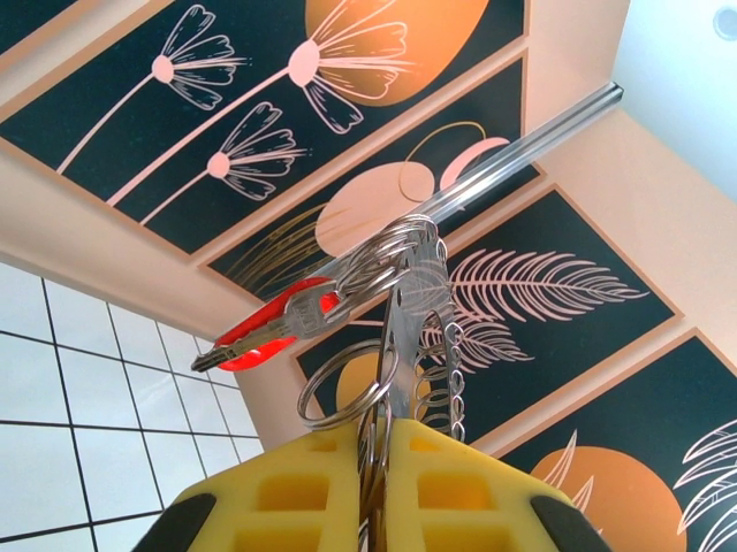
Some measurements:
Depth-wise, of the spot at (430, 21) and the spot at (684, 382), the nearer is the spot at (430, 21).
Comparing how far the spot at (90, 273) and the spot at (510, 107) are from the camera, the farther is the spot at (510, 107).
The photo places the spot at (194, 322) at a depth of 843 millimetres.
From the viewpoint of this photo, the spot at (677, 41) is 733 millimetres away.
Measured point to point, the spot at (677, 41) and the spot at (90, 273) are 973 millimetres apart.
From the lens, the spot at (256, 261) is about 806 millimetres away.
